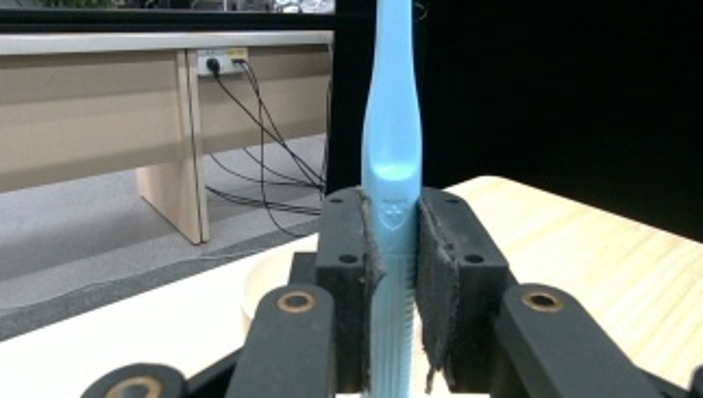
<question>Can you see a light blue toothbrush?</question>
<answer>yes</answer>
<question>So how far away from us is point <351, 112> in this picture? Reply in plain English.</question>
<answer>The camera sees point <351, 112> at a depth of 1.383 metres.</answer>
